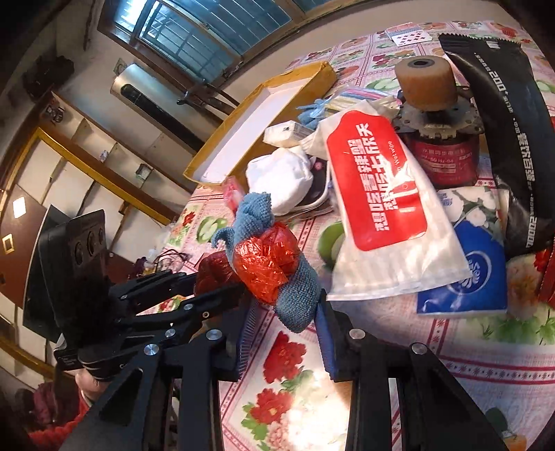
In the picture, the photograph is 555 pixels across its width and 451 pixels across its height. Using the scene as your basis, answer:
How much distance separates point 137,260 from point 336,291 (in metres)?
2.219

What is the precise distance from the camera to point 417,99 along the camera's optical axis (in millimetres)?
74

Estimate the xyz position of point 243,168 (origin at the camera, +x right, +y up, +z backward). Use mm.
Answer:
(-52, 92, -265)

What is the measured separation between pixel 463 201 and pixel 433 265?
4.6 cm

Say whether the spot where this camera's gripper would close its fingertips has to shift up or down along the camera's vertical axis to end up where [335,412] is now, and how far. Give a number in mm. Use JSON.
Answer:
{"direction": "down", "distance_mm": 69}

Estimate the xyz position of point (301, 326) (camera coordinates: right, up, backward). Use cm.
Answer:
(0.9, -4.4, -10.1)

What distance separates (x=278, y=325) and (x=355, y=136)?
0.141 meters

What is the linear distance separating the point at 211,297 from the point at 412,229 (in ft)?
0.432

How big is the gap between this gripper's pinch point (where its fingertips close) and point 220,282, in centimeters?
5.6

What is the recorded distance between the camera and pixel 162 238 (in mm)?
1805

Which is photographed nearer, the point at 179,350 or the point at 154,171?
the point at 179,350

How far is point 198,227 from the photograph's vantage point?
0.342 meters

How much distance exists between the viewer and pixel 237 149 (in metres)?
0.392

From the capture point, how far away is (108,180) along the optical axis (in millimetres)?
1393

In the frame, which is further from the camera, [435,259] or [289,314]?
[289,314]

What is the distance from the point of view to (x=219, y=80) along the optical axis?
144.3cm

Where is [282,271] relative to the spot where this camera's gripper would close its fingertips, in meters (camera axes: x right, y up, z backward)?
(-0.001, 0.021, 0.030)

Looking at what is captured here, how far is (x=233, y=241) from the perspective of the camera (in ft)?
0.350

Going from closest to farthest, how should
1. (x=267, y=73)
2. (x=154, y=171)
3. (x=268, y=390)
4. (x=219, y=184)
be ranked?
(x=268, y=390)
(x=219, y=184)
(x=267, y=73)
(x=154, y=171)

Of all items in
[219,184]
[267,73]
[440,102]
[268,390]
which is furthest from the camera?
[267,73]

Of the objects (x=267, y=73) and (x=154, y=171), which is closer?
(x=267, y=73)

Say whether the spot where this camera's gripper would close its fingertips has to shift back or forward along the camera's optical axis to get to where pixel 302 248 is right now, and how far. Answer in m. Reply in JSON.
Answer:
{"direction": "forward", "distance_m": 0.052}

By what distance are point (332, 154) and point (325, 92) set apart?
285 millimetres

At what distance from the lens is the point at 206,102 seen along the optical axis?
3.648 ft

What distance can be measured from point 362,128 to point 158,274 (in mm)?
214

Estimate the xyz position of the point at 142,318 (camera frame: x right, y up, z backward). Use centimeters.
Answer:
(-9.5, -5.4, -11.4)

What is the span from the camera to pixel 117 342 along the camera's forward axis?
91 mm
